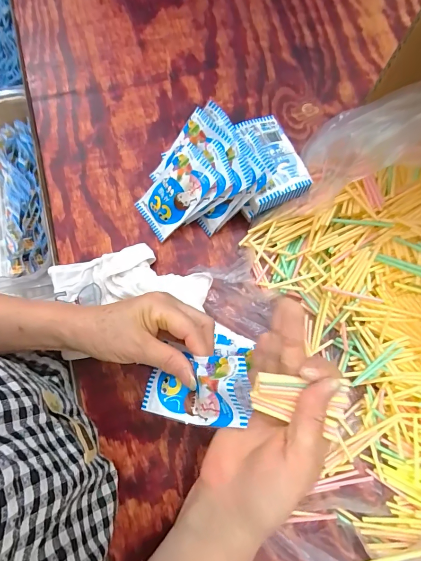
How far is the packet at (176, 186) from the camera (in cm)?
39.4
